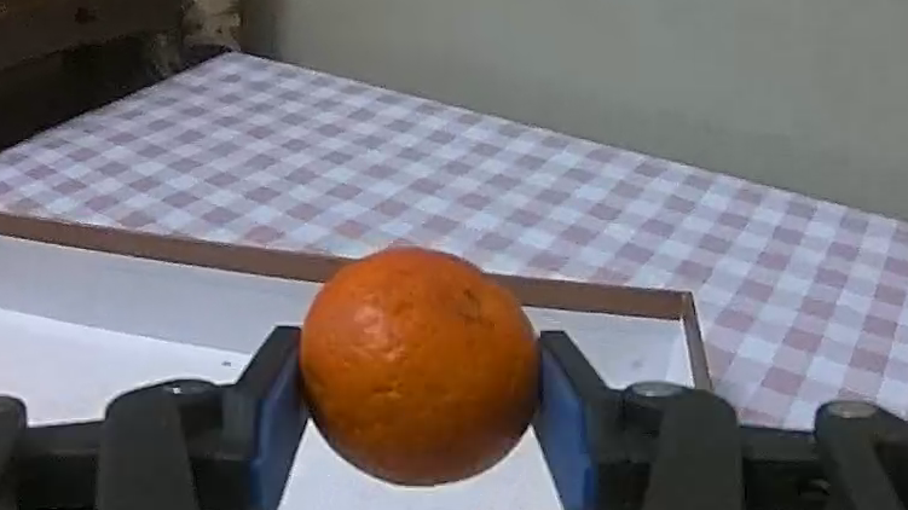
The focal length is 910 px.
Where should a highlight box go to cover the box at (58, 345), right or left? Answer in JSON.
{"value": "left"}

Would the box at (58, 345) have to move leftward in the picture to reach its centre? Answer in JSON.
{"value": "no"}

